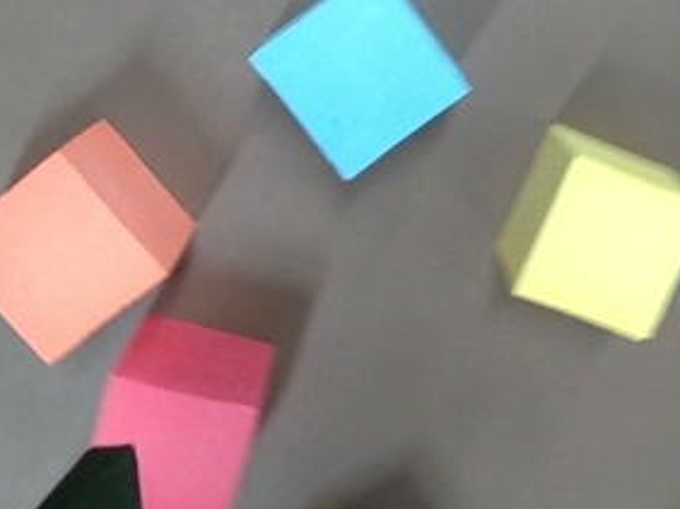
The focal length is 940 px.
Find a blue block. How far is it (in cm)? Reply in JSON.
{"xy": [362, 73], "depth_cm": 34.3}
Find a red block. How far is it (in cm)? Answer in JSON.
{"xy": [186, 392], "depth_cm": 36.5}
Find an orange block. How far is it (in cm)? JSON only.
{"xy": [90, 230], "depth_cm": 34.8}
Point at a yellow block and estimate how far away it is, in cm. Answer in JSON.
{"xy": [604, 230], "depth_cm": 36.8}
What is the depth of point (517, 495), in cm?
45.5
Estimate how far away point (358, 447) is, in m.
0.441
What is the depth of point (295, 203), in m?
0.416
